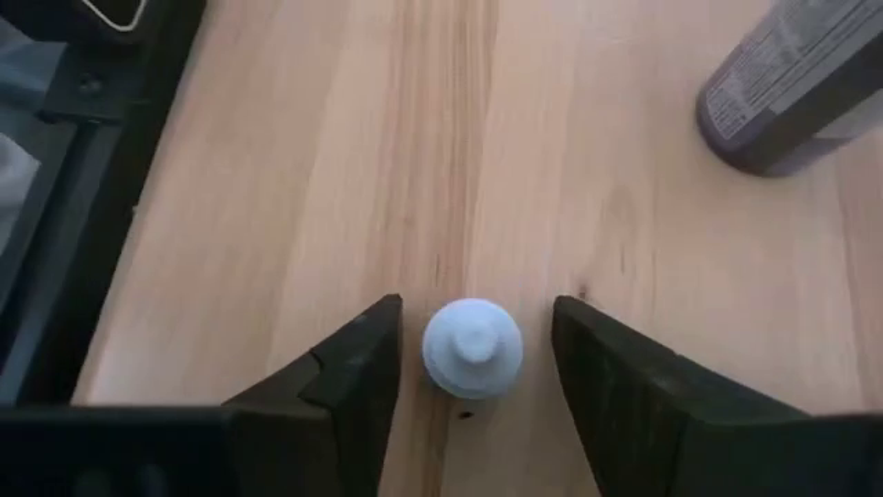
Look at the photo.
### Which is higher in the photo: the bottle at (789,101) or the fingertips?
The bottle at (789,101).

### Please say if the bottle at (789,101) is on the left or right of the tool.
Right.

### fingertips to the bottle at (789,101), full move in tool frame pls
6.5 cm right / 5.2 cm up / 0.5 cm forward.

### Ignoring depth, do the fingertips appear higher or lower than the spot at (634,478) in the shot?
Higher.

